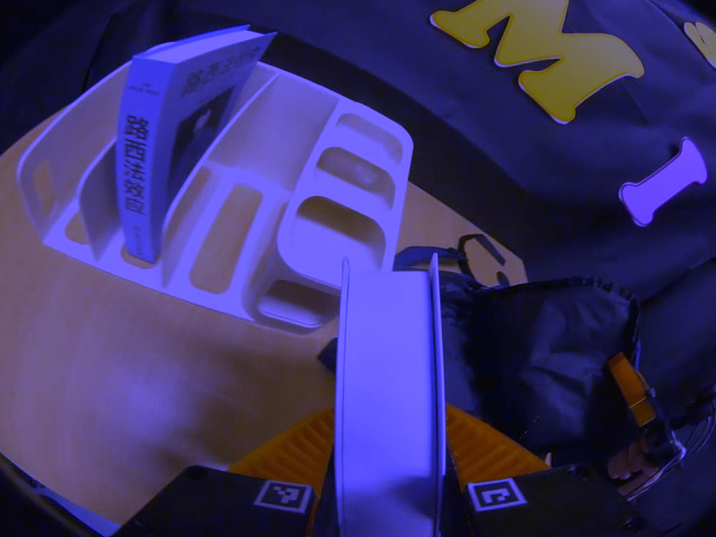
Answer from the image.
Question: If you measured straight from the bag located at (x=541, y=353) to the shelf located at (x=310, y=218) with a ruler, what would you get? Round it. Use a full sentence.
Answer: As the crow flies, the bag located at (x=541, y=353) to the shelf located at (x=310, y=218) is 13 in.

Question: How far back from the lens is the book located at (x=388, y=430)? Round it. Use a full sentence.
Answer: The picture puts the book located at (x=388, y=430) at a depth of 4 in.

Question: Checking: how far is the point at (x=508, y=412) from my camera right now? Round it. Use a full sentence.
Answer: The depth of the point at (x=508, y=412) is 14 in.

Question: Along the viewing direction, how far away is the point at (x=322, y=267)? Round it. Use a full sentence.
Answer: The camera is separated from the point at (x=322, y=267) by 9 in.

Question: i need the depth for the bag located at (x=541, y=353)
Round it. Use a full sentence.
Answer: The distance between the lens and the bag located at (x=541, y=353) is 13 in.

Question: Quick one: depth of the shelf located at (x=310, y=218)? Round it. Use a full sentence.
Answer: Relative to the camera, the shelf located at (x=310, y=218) sits at a depth of 10 in.

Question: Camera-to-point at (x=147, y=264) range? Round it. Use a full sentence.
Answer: From the viewpoint of this photo, the point at (x=147, y=264) is 11 in away.

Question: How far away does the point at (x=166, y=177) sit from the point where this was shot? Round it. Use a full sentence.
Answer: Measured from the camera, the point at (x=166, y=177) is 8 in away.

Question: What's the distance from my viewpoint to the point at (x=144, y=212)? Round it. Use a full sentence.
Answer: By my estimate, the point at (x=144, y=212) is 8 in from the camera.

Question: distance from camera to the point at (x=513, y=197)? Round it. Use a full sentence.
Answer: From the viewpoint of this photo, the point at (x=513, y=197) is 24 in away.

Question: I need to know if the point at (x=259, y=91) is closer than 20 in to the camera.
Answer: yes

